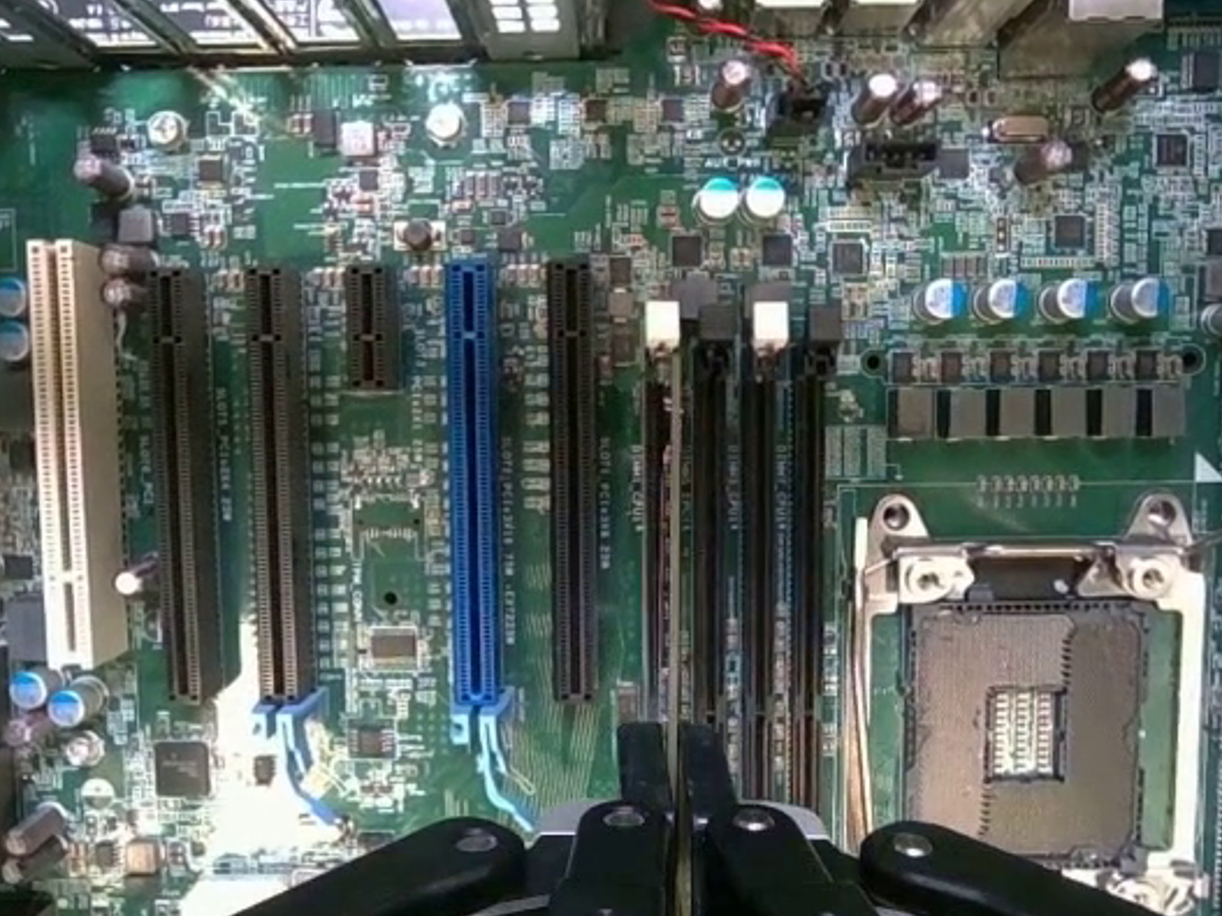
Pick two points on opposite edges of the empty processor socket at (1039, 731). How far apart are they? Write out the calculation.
True size ≈ 5.0 cm
Opposite edges: (907, 731), (1139, 731)
Size in pixels = 1139 - 907 = 232 px
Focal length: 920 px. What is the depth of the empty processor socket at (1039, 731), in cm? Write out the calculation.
Depth = focal length · true size / size in pixels = 920 · 5.0 / 232 = 19.8 cm
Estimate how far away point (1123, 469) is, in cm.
19.0
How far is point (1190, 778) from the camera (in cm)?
19.4
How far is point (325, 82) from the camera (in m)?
0.188
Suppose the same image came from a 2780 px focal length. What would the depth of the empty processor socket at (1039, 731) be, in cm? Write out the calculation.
Depth = focal length · true size / size in pixels = 2780 · 5.0 / 232 = 59.9 cm
